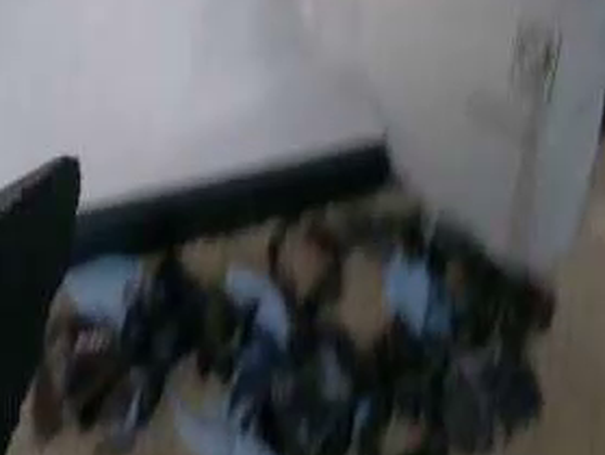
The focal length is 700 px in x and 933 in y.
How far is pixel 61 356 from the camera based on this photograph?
464 mm

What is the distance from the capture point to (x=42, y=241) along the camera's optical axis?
0.358 ft

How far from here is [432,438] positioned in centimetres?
49.9

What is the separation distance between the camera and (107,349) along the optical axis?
0.47 m

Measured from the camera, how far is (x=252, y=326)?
0.49 m

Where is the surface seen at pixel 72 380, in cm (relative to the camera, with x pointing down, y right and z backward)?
(7.4, -14.9, -45.9)

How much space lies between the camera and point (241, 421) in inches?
18.19

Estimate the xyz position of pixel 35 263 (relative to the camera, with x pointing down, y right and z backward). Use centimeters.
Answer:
(0.4, -4.1, -10.7)

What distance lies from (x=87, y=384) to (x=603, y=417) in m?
0.37

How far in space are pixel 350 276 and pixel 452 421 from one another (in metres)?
0.11

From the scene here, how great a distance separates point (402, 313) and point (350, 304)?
39 mm

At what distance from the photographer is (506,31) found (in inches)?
9.56

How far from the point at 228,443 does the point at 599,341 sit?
0.30m

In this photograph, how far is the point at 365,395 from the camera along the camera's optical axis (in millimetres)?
496

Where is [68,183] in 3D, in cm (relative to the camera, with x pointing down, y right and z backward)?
(-0.6, -3.9, -11.8)

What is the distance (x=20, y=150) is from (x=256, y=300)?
0.18m

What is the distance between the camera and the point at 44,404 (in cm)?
45.2
